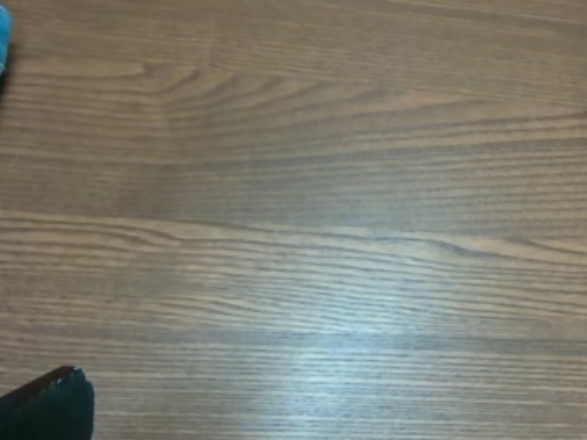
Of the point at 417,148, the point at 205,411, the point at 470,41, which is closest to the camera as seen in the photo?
the point at 205,411

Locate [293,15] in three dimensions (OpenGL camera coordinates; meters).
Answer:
(0.001, 0.167, -0.432)

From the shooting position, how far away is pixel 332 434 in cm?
32.2

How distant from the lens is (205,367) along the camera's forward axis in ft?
1.084

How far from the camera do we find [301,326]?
344 millimetres

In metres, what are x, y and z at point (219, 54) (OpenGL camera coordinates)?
(-0.055, 0.127, -0.412)

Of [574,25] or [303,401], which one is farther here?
[574,25]

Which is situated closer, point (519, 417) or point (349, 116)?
point (519, 417)

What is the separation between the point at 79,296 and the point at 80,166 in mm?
89

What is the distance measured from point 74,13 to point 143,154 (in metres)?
0.131

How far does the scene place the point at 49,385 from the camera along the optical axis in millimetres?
88

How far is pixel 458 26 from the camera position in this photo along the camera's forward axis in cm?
44.5

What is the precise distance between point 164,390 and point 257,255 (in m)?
0.099

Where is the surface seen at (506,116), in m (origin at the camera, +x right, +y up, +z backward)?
(0.173, 0.084, -0.416)

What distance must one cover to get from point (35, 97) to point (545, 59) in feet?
1.333

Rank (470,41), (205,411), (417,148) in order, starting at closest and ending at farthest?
1. (205,411)
2. (417,148)
3. (470,41)

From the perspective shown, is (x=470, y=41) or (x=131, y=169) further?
(x=470, y=41)

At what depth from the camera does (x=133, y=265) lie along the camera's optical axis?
13.72 inches

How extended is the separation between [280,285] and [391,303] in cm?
7.5

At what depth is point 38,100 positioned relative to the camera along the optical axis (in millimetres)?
385

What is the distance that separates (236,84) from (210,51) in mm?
35

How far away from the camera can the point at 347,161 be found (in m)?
0.389

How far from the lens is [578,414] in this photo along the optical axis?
0.336 metres
